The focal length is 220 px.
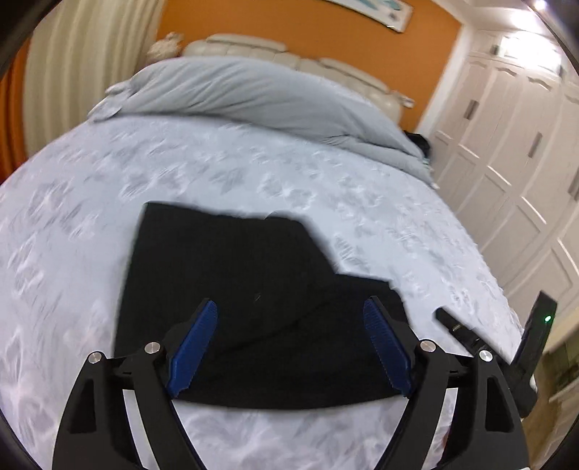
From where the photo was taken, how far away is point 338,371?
225mm

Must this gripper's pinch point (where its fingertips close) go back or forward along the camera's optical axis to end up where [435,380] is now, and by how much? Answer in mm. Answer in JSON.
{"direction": "back", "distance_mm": 78}

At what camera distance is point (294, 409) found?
18.8 centimetres

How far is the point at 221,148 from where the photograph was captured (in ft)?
1.841

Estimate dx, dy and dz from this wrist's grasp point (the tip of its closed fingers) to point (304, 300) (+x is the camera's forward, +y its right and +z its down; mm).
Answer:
(130, 16, 33)

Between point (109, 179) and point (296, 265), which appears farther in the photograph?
point (109, 179)

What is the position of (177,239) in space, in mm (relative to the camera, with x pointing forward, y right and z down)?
(262, -144, -4)

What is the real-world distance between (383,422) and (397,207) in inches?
23.76

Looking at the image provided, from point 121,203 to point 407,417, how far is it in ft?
1.449

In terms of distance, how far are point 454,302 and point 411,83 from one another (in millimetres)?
2077

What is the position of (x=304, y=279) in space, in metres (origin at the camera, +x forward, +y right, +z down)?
(0.281, 0.017, 0.046)

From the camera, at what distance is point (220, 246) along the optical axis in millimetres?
274

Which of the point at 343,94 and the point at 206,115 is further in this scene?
the point at 343,94

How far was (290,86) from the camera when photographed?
68.5 cm

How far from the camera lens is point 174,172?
418mm

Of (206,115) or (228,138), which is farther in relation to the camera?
(206,115)

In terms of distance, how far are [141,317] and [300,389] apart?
18.3 cm

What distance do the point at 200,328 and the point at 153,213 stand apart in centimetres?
26.4

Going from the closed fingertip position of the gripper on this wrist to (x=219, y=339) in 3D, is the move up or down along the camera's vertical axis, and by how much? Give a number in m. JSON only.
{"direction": "down", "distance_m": 0.060}

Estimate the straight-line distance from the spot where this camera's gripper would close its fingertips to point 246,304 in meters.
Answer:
0.118

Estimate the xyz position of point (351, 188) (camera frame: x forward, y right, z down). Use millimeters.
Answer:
(614, 173, -156)

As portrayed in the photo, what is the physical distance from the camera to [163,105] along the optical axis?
0.619 metres

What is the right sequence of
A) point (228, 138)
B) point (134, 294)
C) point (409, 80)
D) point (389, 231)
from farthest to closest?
point (409, 80), point (228, 138), point (389, 231), point (134, 294)

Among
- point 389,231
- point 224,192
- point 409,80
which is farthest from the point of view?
point 409,80

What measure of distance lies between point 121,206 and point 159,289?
208 millimetres

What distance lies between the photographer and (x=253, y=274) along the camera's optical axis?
0.862ft

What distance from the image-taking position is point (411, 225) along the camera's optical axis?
58.4 centimetres
